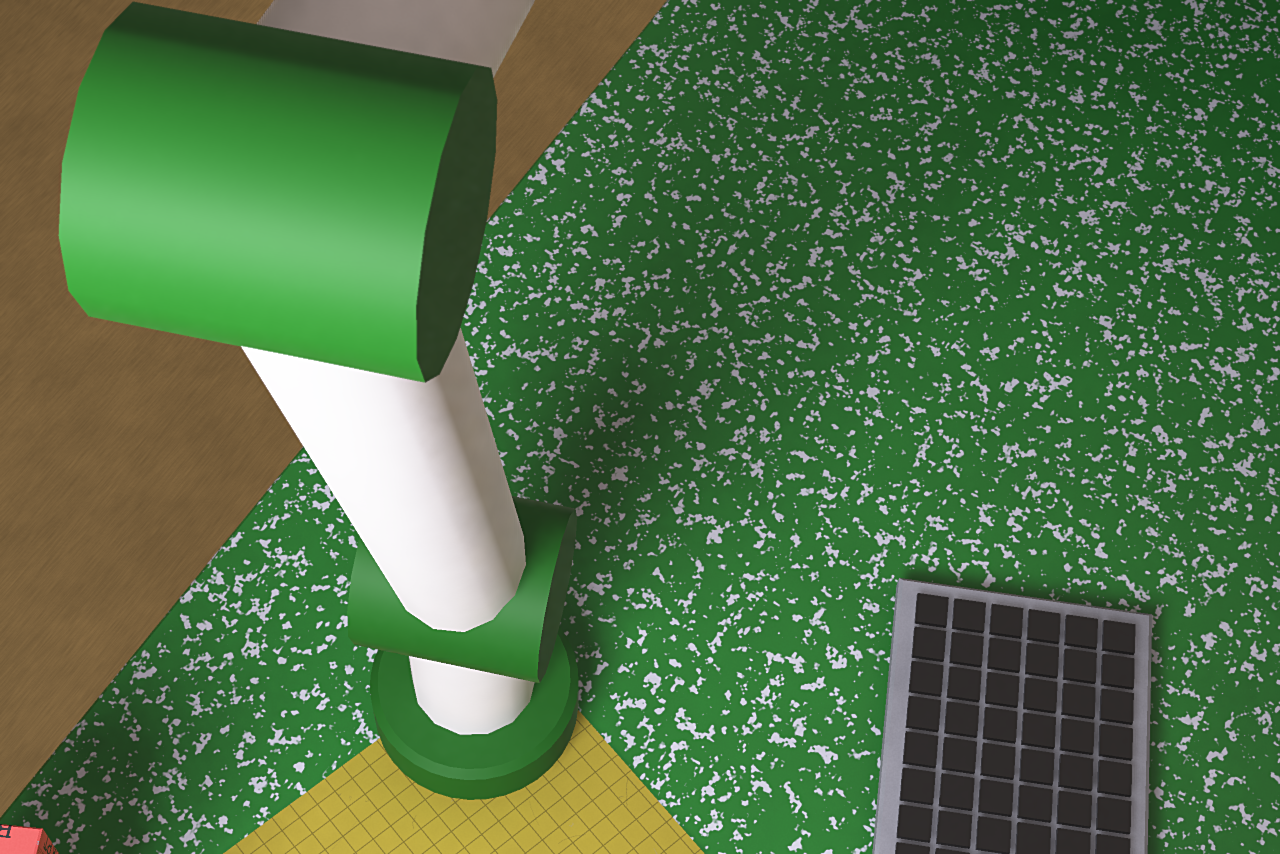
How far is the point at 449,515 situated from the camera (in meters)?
0.691

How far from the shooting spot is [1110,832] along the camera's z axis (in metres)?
0.985

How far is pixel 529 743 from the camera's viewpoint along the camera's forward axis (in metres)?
0.976

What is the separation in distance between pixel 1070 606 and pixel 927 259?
0.759ft

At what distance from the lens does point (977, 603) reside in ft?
3.417

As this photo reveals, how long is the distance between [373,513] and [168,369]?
1205 millimetres

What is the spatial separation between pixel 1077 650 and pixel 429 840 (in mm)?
336

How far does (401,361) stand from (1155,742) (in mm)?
657

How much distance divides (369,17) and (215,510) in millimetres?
1306

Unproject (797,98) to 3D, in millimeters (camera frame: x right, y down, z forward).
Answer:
(94, -197, 1226)

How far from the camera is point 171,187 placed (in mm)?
455

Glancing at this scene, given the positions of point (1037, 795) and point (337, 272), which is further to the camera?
point (1037, 795)

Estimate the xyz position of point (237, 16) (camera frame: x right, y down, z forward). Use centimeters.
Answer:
(-40.1, -40.9, 204.1)

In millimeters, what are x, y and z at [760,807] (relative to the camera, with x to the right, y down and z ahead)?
(59, 186, 1001)

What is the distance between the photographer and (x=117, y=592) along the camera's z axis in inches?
67.66

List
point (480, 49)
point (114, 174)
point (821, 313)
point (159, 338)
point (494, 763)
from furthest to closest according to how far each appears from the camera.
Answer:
point (159, 338) > point (821, 313) > point (494, 763) > point (480, 49) > point (114, 174)

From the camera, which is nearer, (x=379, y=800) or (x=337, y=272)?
(x=337, y=272)

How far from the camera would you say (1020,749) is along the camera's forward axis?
1.005 meters

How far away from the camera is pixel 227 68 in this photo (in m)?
0.462

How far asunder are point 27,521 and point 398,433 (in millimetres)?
1244

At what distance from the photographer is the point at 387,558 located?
0.747 m

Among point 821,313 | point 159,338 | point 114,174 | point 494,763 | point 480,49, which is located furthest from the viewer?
point 159,338
